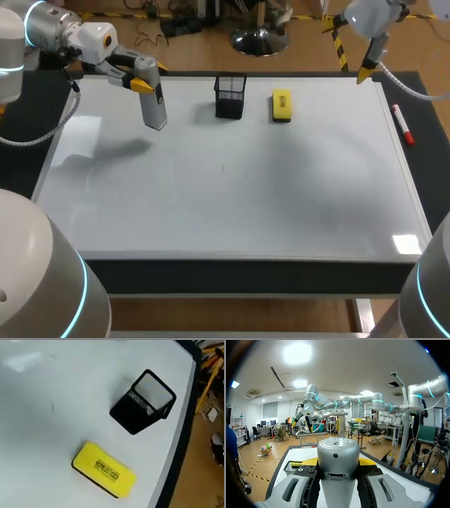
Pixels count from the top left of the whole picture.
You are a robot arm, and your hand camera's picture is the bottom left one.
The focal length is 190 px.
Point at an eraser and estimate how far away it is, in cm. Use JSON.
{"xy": [104, 469], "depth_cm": 31.2}
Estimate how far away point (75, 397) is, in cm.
36.4
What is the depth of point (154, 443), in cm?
39.8
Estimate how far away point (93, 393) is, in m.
0.38
